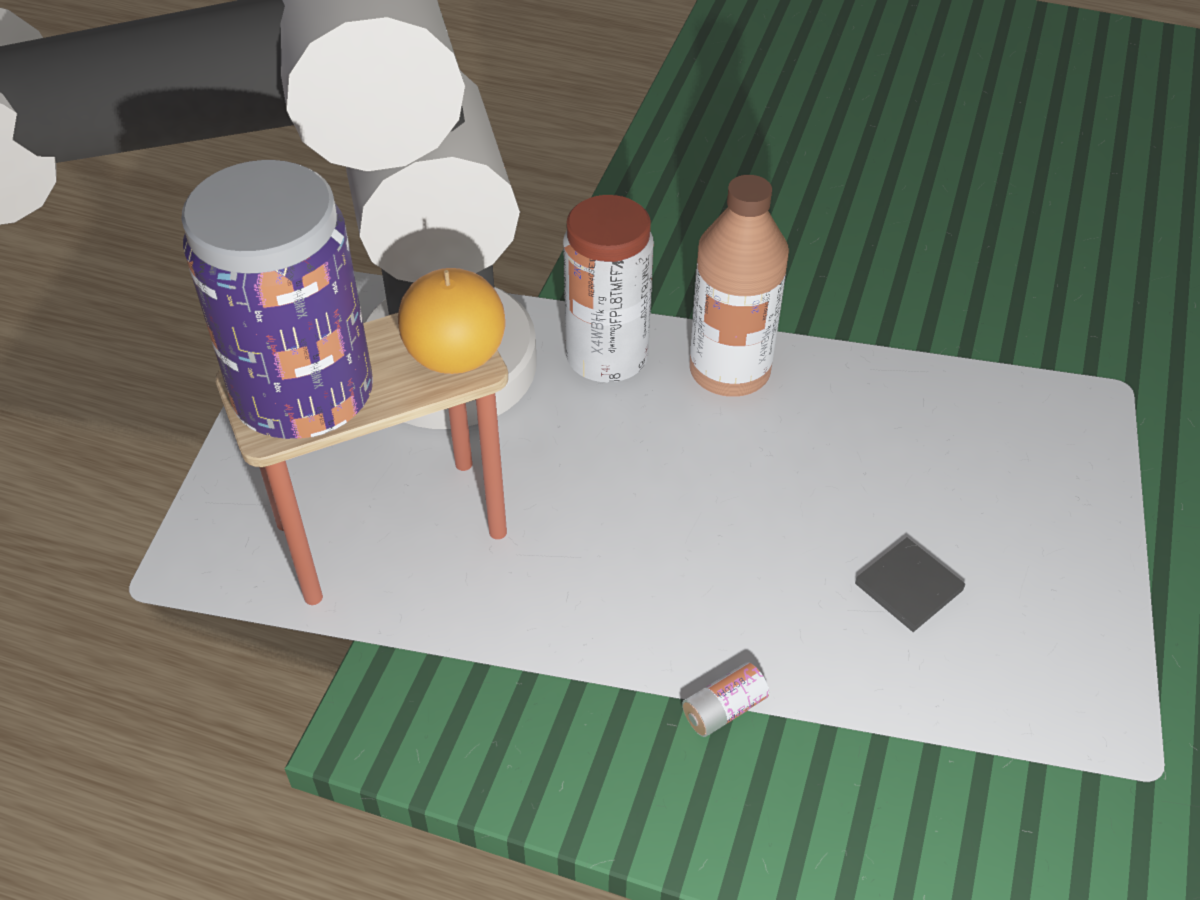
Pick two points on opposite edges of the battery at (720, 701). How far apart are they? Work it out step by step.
Physical size ≈ 5.5 cm
Opposite edges: (689, 722), (762, 676)
Apparent size = √((762 − 689)² + (722 − 676)²) = 86 px
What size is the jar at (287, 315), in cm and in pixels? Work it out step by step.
Physical size ≈ 16.0 cm
Opposite edges: (241, 163), (324, 432)
Apparent size = √((324 − 241)² + (432 − 163)²) = 282 px
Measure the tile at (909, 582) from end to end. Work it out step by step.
Physical size ≈ 5.3 cm
Opposite edges: (880, 558), (940, 609)
Apparent size = √((940 − 880)² + (609 − 558)²) = 79 px
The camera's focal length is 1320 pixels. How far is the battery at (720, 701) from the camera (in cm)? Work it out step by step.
Distance = focal length × physical size ÷ apparent size = 1320 × 5.5 ÷ 86 = 84.4 cm
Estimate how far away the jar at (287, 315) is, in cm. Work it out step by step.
Distance = focal length × physical size ÷ apparent size = 1320 × 16.0 ÷ 282 = 74.9 cm
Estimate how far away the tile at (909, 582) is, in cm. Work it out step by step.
Distance = focal length × physical size ÷ apparent size = 1320 × 5.3 ÷ 79 = 88.6 cm
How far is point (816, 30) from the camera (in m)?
1.36
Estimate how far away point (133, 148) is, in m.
0.87
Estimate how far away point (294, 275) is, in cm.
69.1
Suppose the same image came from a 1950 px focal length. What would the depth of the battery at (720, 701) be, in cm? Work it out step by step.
Distance = focal length × physical size ÷ apparent size = 1950 × 5.5 ÷ 86 = 124.7 cm
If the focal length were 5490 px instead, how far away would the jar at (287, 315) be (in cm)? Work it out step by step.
Distance = focal length × physical size ÷ apparent size = 5490 × 16.0 ÷ 282 = 311.5 cm
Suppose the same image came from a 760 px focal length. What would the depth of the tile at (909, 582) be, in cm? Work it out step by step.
Distance = focal length × physical size ÷ apparent size = 760 × 5.3 ÷ 79 = 51.0 cm
